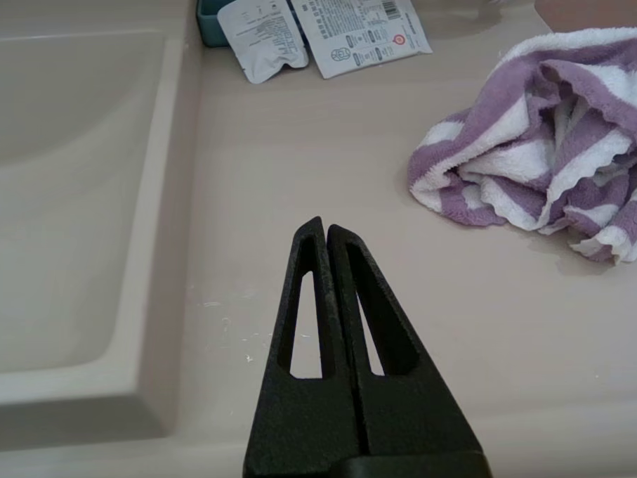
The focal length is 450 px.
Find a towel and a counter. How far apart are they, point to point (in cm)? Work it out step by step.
Towel: pixel (569, 141), depth: about 28.2 cm
Counter: pixel (336, 209), depth: about 31.4 cm
Offset across the image: about 15.2 cm
Depth offset = 31.4 - 28.2 = 3.2 cm
Straight-line distance = sqrt(offset across the image^2 + depth offset^2) = sqrt(15.2^2 + 3.2^2) = 15.5 cm
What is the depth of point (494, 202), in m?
0.303
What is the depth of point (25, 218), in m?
0.373
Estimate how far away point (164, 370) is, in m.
0.228
